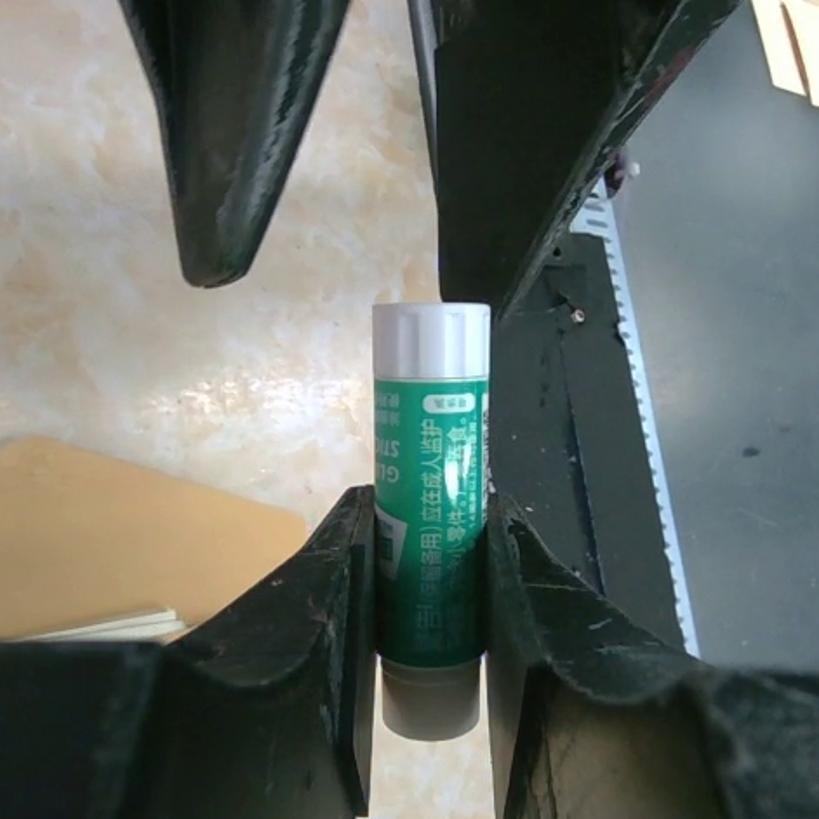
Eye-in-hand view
### I'd like the real length of the green-and-white glue stick seen at (430, 338), please. Tell me briefly.
Maybe 7.2cm.

### Set the gripper width for the green-and-white glue stick seen at (430, 338): how wide is it? Tell me briefly.
Around 1.7cm, I'd say.

### How far from the camera would you say the green-and-white glue stick seen at (430, 338) is? Tell me briefly.
It's roughly 11.6cm from the lens.

